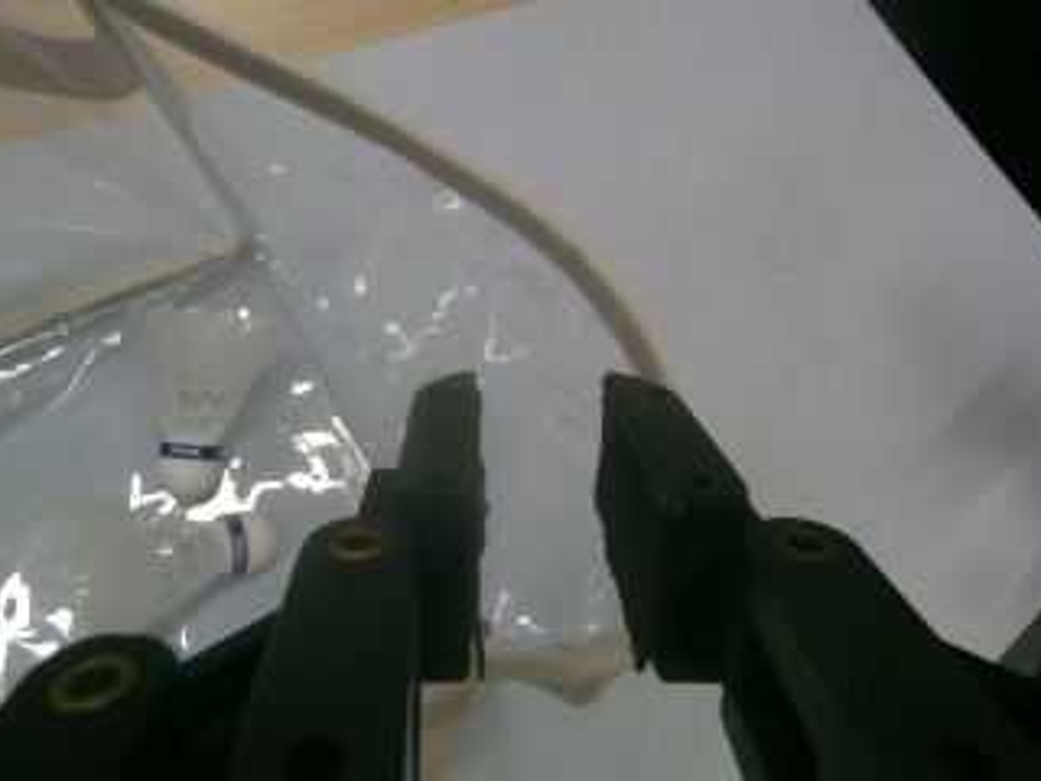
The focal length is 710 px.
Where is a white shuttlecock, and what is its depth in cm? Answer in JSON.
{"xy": [209, 349], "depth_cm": 31.6}
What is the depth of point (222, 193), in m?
0.294
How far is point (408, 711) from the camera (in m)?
0.052
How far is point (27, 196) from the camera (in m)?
0.332
